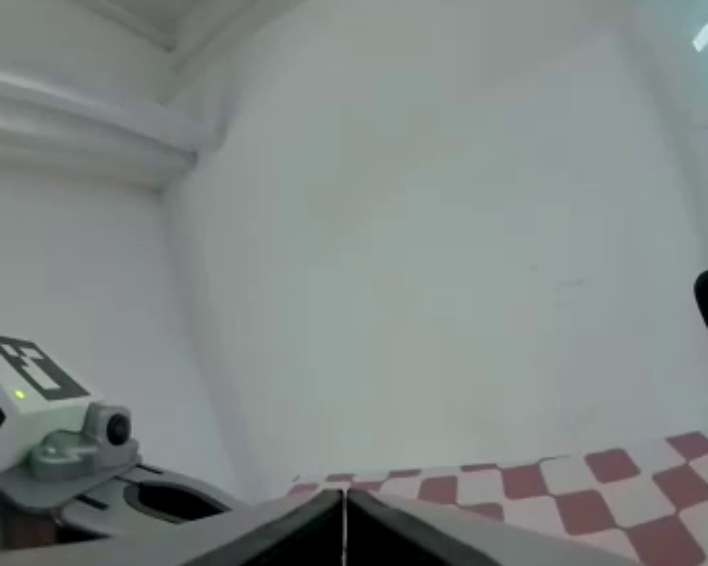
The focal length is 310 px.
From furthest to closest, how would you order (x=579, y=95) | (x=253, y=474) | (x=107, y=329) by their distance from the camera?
(x=253, y=474) > (x=107, y=329) > (x=579, y=95)

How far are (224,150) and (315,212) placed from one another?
59.0cm

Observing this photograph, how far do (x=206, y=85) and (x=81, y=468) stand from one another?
1809 mm

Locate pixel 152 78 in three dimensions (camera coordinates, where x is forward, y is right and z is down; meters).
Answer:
(1.563, -1.169, -1.269)

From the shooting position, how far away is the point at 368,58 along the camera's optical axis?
1069mm

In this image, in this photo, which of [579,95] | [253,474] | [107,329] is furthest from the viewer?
[253,474]

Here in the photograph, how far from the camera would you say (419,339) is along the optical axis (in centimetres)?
102.3

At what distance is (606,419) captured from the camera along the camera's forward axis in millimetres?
775

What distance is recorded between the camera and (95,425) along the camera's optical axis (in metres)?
0.129

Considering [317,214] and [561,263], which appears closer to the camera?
[561,263]

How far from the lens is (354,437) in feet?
3.702

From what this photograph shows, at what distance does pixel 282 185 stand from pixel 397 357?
799 mm

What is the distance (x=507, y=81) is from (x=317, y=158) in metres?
0.701

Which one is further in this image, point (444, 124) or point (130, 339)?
point (130, 339)

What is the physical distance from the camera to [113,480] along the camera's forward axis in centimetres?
11.9

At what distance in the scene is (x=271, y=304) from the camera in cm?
126.2

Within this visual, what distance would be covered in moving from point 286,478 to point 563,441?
1190 mm

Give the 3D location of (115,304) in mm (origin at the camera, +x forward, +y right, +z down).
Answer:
(1165, -1035, 59)

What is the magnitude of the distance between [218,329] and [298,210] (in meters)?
0.681

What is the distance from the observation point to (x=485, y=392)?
93.5cm

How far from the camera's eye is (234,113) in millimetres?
1325

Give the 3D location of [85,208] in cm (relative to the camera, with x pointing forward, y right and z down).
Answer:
(114.1, -118.1, -38.0)

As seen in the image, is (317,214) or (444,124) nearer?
(444,124)
